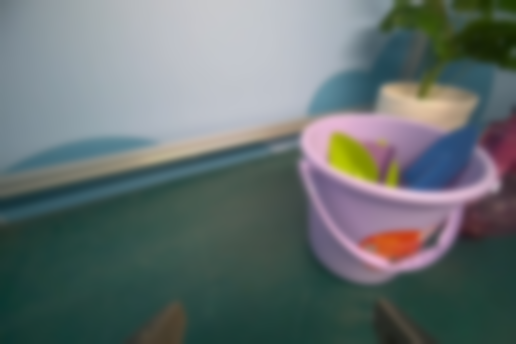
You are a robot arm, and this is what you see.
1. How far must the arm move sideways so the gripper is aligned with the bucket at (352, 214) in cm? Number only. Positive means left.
-7.3
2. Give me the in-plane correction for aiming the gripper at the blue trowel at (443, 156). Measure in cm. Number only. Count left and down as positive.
[-20.7, -1.3]
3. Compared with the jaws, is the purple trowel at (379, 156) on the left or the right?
right
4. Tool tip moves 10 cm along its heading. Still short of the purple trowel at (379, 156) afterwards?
yep
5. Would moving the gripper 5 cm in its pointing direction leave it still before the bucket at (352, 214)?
yep
